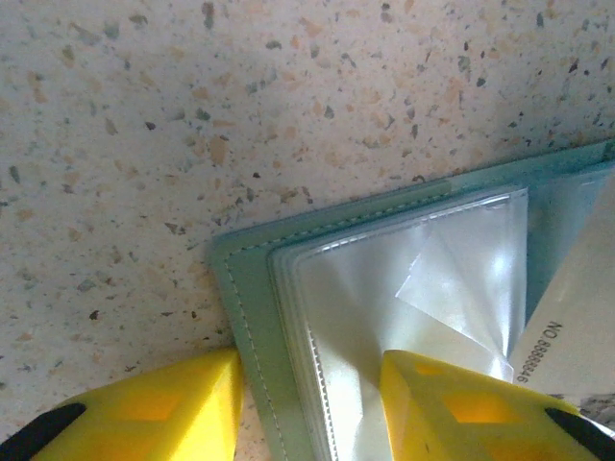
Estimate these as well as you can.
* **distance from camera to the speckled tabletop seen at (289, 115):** 3.0 inches
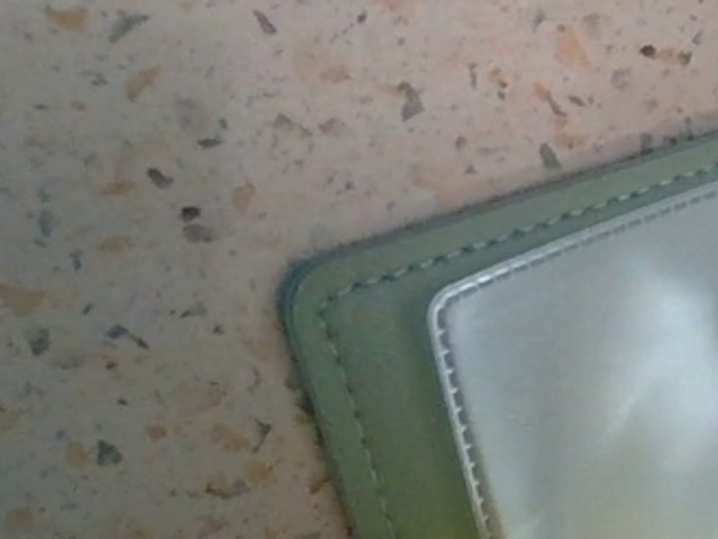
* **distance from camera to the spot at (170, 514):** 3.3 inches
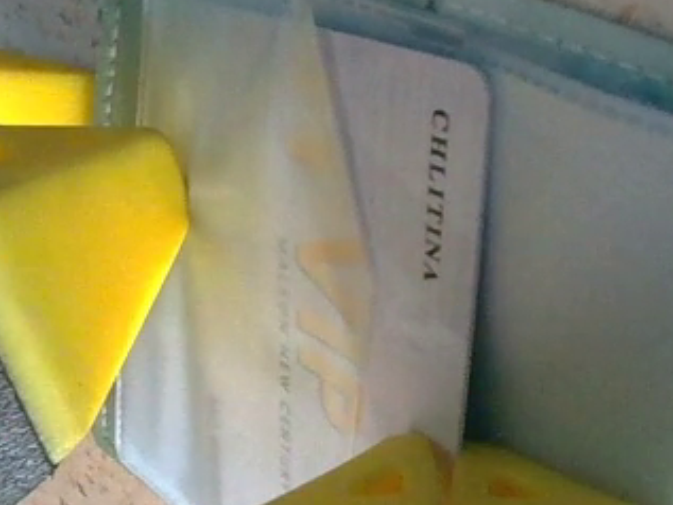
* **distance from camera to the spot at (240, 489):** 5.0 inches
